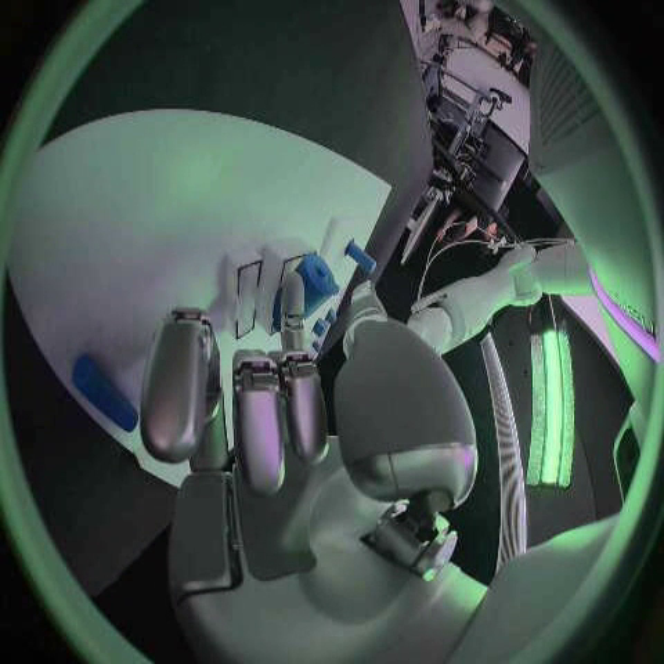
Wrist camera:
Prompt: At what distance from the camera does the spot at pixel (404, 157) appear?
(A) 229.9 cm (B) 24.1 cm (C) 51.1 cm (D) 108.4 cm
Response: B

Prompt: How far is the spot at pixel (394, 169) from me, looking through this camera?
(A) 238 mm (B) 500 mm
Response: A

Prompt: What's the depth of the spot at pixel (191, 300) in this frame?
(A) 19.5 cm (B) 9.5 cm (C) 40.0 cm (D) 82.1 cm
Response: B

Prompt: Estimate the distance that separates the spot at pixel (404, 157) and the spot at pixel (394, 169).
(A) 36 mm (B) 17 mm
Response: A

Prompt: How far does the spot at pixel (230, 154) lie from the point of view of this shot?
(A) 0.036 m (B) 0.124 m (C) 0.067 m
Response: C

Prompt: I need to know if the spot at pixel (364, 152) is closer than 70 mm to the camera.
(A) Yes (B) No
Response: B

